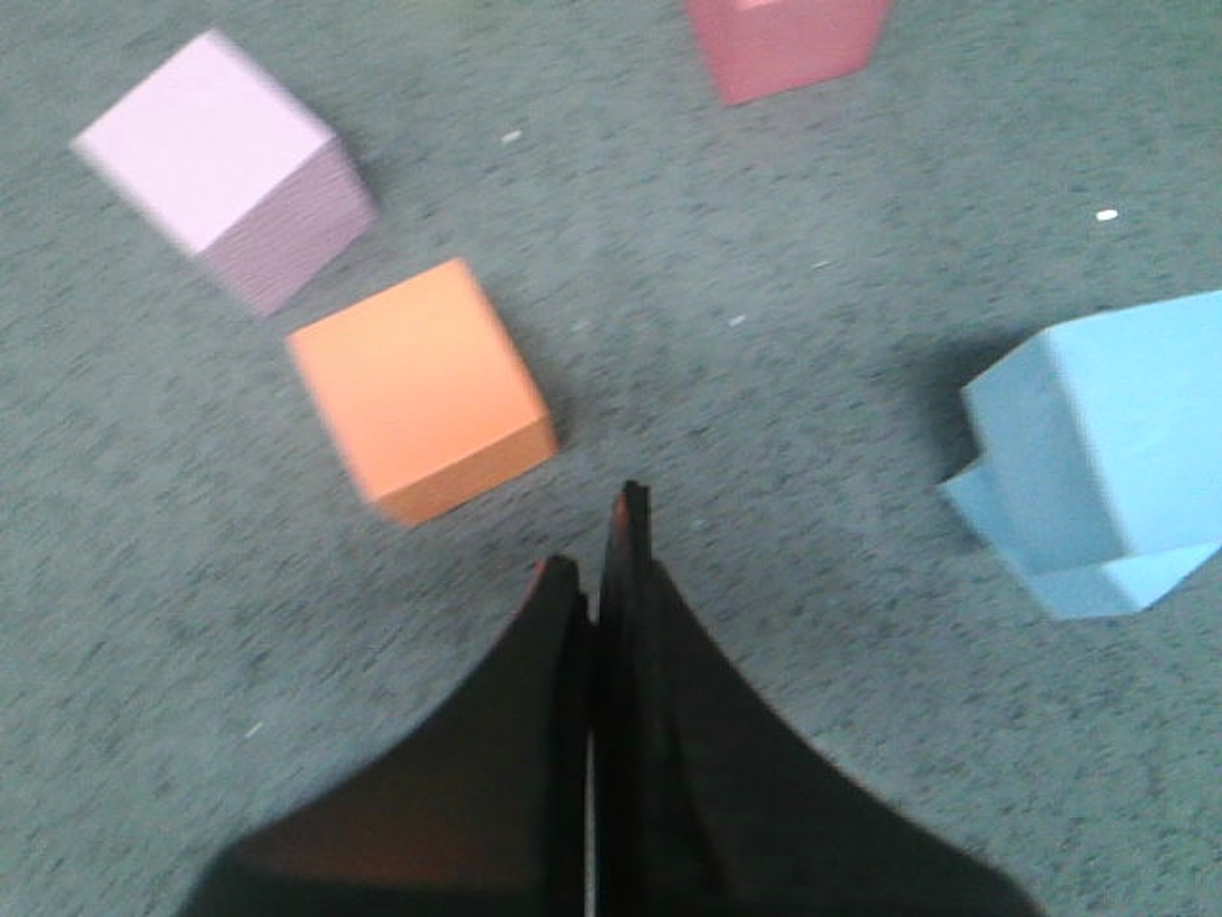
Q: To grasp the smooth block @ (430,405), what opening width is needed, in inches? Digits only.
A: 2.4
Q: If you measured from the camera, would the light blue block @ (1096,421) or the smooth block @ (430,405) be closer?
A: light blue block
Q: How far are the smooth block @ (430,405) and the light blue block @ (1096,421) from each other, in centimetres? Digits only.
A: 18.3
